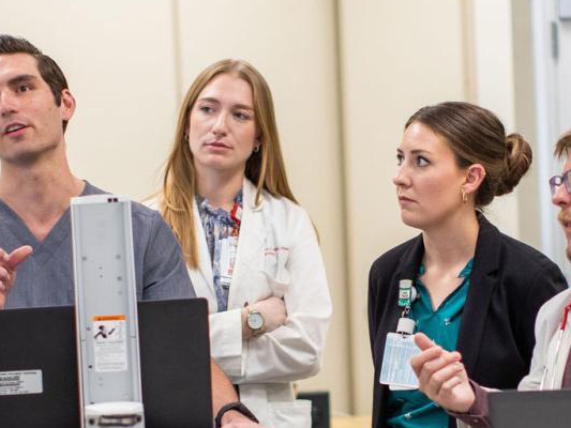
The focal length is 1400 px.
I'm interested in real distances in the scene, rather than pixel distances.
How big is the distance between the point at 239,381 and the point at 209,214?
38cm

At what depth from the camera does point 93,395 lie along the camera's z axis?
6.10ft

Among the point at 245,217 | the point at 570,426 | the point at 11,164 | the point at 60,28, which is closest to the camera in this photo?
the point at 570,426

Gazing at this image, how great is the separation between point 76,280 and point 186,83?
2864 mm

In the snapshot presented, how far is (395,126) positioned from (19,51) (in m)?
2.53

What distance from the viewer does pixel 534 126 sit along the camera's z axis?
4750mm

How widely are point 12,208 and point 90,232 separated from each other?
0.63 m

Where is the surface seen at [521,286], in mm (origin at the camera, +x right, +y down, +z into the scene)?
(445, 136, 2629)

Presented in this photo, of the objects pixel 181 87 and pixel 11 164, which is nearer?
pixel 11 164

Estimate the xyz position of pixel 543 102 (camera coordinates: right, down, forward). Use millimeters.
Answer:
(881, -382, 4758)

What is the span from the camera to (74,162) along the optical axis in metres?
4.39

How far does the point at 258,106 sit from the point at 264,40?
5.69ft

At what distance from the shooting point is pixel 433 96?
4851mm

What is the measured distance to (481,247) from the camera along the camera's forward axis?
105 inches

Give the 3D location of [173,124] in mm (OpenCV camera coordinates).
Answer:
(-367, -292, 4609)

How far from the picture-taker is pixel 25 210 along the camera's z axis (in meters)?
2.44

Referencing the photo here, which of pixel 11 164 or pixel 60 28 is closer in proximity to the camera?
pixel 11 164

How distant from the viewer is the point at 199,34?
186 inches

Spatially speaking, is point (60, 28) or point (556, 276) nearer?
point (556, 276)

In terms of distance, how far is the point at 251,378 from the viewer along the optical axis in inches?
120

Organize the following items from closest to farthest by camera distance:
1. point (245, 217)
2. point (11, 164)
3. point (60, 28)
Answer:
point (11, 164)
point (245, 217)
point (60, 28)

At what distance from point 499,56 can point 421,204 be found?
2.12 m

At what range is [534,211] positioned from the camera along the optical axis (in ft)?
15.5
